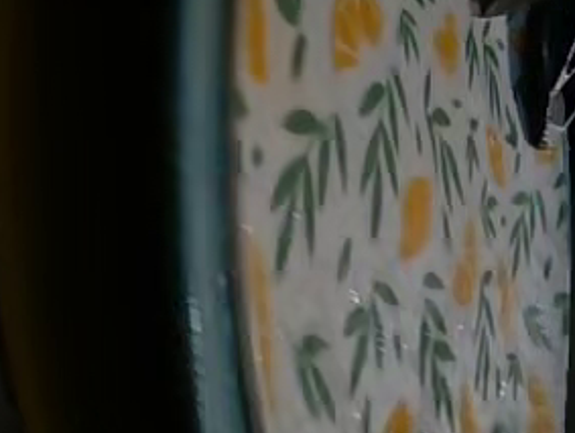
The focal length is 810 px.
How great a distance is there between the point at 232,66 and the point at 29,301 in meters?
0.04

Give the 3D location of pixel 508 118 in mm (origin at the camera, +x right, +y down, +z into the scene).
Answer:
(56, -25, 204)

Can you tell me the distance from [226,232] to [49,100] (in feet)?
0.08

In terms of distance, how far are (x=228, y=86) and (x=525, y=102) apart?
142 millimetres

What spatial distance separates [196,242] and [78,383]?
2.0cm

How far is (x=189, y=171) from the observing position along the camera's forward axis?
0.283 ft

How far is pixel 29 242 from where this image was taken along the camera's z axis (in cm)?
8.7

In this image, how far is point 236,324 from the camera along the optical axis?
0.09 metres

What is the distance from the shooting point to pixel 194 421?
0.289 feet

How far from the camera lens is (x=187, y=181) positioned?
0.283ft

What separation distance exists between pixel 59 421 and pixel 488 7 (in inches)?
2.75

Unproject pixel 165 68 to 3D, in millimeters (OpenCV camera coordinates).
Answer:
(-13, -15, 82)

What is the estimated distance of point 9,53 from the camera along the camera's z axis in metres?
0.08

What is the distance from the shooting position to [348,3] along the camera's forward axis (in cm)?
12.2

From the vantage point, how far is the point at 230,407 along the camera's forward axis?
0.09 meters

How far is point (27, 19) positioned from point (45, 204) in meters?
0.02

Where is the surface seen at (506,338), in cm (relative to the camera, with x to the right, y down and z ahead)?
(5.2, 2.9, 19.6)

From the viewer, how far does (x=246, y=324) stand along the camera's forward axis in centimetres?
9.6
